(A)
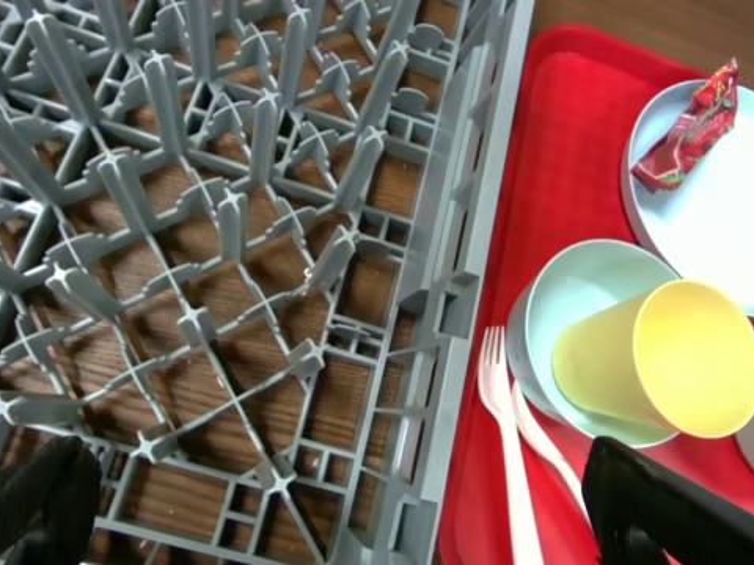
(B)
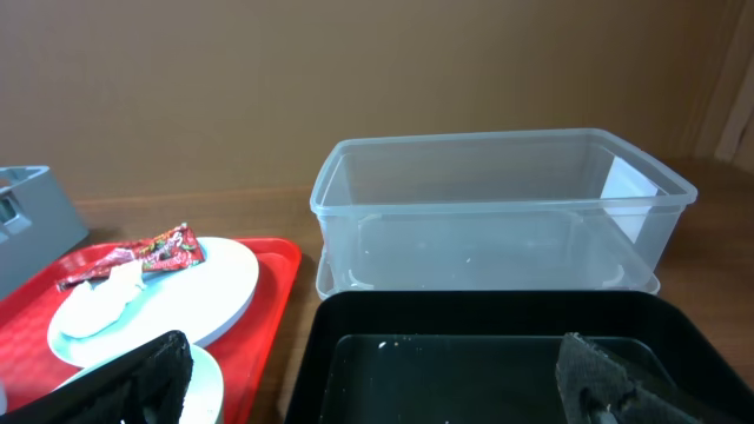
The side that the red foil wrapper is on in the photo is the left.
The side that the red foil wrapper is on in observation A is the right.
